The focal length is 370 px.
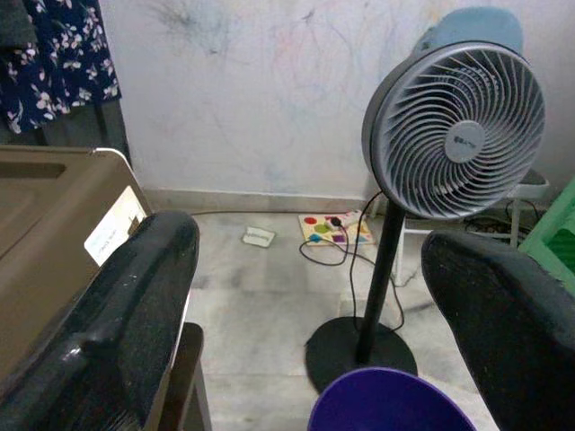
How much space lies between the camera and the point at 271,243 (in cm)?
132.0

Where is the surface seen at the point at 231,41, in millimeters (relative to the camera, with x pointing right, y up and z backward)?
(-187, 564, -1179)

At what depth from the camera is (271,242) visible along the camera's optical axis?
132.4 centimetres

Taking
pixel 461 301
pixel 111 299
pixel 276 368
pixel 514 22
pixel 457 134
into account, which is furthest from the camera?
pixel 514 22

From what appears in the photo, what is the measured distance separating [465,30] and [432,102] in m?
0.803

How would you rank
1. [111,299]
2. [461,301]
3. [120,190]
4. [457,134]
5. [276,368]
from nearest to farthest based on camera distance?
[111,299]
[461,301]
[120,190]
[457,134]
[276,368]

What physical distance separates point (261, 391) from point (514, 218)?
0.945 metres

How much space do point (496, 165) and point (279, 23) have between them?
884mm

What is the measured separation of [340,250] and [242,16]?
83.5 centimetres

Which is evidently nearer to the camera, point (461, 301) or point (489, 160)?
point (461, 301)

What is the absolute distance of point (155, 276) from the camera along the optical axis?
68 mm

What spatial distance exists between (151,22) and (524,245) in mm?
1309

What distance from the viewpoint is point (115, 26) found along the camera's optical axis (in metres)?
1.146

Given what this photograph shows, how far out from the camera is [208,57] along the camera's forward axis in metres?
1.200

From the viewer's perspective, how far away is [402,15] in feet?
3.781

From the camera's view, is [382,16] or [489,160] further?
[382,16]

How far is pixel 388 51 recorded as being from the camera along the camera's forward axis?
1204 millimetres

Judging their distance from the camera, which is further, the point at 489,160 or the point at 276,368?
the point at 276,368

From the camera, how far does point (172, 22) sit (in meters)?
1.147

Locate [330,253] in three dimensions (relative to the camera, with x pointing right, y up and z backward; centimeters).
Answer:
(14.4, -13.3, -129.7)

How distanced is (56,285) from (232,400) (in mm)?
736

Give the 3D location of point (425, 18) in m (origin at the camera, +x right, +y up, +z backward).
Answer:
(0.433, 0.629, -1.156)

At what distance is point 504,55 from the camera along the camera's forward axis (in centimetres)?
48.0
